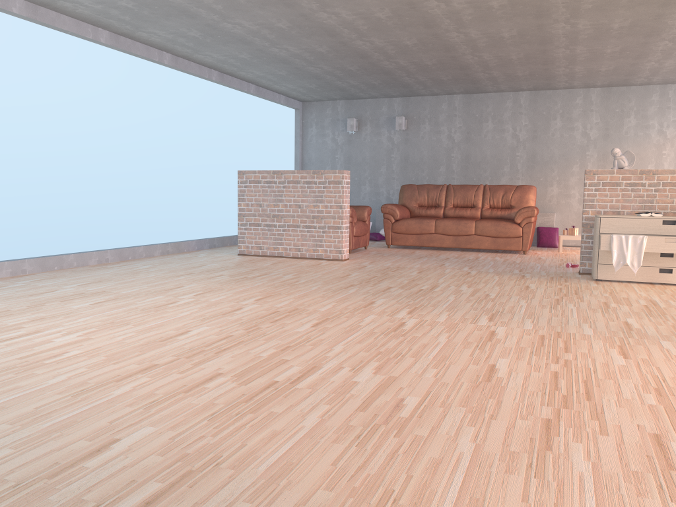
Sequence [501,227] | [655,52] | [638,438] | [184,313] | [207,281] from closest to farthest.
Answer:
[638,438]
[184,313]
[207,281]
[655,52]
[501,227]

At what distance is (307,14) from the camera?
18.2 ft

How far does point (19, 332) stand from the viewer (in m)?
3.18

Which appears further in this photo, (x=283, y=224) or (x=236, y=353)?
(x=283, y=224)

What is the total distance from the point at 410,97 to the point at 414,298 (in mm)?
6462

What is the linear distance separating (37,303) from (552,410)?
342 centimetres

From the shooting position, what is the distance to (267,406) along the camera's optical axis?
2111 mm

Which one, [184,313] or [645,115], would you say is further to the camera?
[645,115]

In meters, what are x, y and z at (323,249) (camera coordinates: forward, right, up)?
(6.93, -0.18, 0.05)

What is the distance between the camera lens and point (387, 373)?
2.52 metres

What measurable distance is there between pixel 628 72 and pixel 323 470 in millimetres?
8046

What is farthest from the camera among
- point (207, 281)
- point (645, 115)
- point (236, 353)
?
point (645, 115)

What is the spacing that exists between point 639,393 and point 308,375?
1326 millimetres

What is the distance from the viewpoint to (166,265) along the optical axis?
626cm

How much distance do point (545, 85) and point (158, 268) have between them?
6.37 m

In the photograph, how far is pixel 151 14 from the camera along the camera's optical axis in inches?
221

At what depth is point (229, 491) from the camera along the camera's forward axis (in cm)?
151

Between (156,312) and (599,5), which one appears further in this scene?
(599,5)

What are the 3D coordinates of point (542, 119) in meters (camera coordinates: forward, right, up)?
(9.33, 3.27, 2.14)

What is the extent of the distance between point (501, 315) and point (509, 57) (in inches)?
175

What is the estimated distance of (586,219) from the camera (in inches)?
231

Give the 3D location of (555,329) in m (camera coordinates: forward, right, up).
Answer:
(3.43, 1.28, -0.44)

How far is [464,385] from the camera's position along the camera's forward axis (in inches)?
93.9
